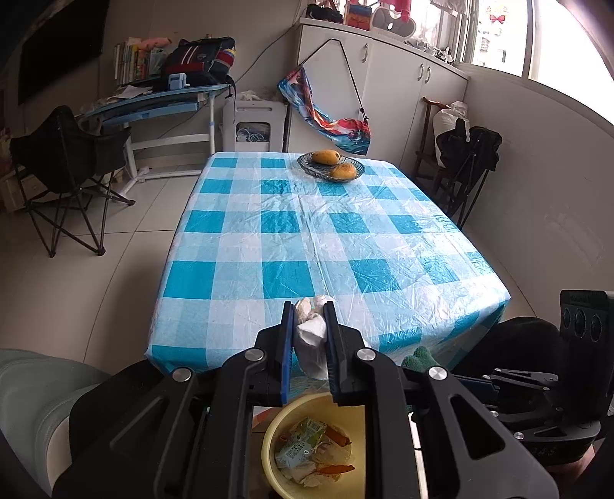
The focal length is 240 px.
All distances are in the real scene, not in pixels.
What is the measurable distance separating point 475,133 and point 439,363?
1130mm

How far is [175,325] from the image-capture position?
0.637 ft

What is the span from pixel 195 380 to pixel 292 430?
461mm

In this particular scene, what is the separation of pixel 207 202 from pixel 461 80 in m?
1.785

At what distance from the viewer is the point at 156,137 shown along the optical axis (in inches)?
48.21

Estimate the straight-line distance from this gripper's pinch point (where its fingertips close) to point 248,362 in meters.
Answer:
0.062

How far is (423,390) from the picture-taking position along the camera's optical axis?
0.061m

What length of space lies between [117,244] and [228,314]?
986mm

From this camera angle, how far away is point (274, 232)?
0.324 m

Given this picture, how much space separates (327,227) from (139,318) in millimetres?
680

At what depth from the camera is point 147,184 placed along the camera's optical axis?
1.220 meters

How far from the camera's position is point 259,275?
0.858ft

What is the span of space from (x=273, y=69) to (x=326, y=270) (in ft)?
4.700

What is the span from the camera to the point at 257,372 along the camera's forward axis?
7.1 cm

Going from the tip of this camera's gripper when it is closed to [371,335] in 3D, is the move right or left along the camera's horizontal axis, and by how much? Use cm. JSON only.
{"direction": "right", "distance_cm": 6.6}

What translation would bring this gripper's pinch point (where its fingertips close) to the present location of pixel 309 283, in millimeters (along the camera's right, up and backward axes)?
(5, -2, -131)

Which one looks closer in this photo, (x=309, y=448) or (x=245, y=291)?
(x=245, y=291)

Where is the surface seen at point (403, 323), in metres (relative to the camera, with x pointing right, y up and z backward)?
(0.106, -0.079, -0.230)

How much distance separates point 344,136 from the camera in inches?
48.71

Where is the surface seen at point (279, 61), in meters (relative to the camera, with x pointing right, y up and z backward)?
(-0.159, 1.151, -1.102)

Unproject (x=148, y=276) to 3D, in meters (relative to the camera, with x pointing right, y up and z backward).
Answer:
(-0.586, -0.099, -0.740)

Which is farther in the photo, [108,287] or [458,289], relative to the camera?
[108,287]

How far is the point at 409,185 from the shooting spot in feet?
1.697

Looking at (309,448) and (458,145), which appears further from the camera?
(458,145)

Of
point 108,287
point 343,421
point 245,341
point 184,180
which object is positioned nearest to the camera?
point 245,341

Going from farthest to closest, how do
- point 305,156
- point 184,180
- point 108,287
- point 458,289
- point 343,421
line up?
point 184,180 > point 108,287 > point 305,156 > point 343,421 > point 458,289

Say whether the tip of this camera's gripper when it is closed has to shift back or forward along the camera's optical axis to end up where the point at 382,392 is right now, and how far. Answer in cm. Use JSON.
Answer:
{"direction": "back", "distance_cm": 7.4}
